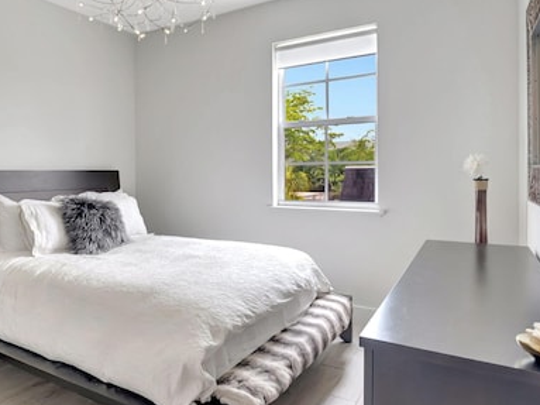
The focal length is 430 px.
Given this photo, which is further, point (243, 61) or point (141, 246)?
point (243, 61)

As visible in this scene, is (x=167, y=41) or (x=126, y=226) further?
(x=167, y=41)

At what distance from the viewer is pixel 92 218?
2.93m

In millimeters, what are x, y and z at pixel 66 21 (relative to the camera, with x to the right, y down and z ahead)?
(-1851, -1652, 3614)

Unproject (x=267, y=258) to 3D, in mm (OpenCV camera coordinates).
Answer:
(-32, 349, 2797)

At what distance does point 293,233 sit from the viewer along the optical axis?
12.8 ft

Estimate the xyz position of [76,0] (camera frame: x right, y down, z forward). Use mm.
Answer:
(-1677, -1760, 3444)

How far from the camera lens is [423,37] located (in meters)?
3.34

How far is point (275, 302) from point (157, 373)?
0.77 m

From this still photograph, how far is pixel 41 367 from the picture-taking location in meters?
2.13

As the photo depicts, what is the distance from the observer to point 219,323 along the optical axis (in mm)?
1919

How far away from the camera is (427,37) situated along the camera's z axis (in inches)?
131

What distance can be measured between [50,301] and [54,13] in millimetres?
2668

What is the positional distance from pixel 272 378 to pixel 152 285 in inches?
27.4

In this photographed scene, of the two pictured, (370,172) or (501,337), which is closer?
(501,337)

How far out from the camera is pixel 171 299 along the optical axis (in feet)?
6.52

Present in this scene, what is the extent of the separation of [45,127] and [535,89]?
341cm

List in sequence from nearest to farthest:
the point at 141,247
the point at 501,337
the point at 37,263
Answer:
the point at 501,337 → the point at 37,263 → the point at 141,247

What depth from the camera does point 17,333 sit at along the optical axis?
2268 mm

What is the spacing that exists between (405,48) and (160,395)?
9.62 feet

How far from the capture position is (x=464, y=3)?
322 centimetres

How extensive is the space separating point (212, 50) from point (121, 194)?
1.66 metres

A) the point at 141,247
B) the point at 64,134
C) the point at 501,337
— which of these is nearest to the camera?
the point at 501,337
